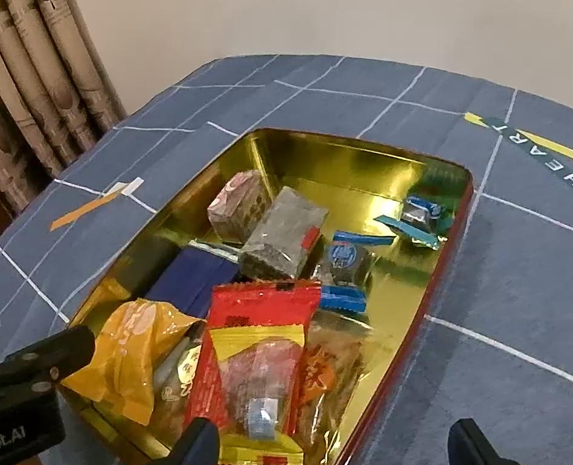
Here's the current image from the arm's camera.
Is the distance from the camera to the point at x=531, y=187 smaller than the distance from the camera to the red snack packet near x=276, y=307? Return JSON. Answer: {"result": false}
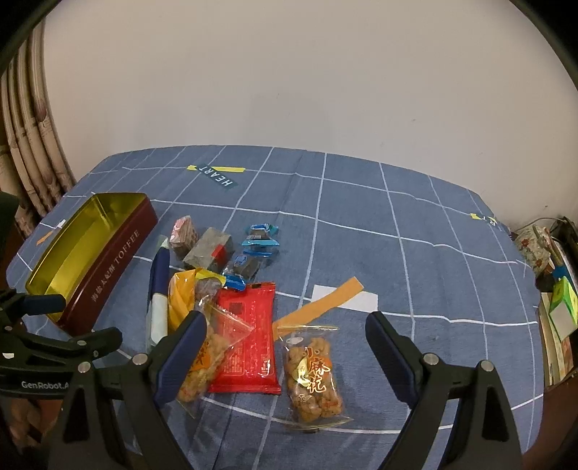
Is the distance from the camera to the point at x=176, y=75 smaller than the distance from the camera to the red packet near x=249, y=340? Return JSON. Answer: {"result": false}
